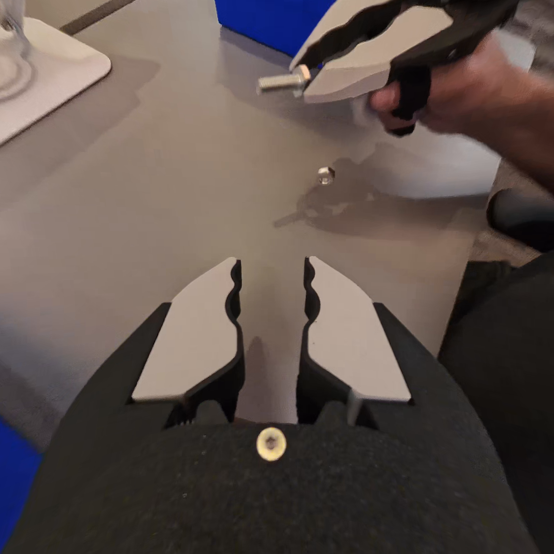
Which one's further back, the bolt at x=280, y=81 or the small silver nut at x=326, y=175?

the small silver nut

From the camera's point of view, which is nearer: the surface at x=183, y=33 or the surface at x=165, y=406?

the surface at x=165, y=406

How far back from the surface at x=355, y=512 is the surface at x=494, y=104 along the optical axis? Give it in cm. Say it as you would aloud.

sixteen centimetres

Tell me the distance from the viewpoint to the surface at x=539, y=260. Give it in cm. Say it as you would aloud.

twenty-four centimetres

Tell me the distance between the camera and the surface at x=150, y=40. Give it in cm. Say it as you would aloud.

thirty-three centimetres

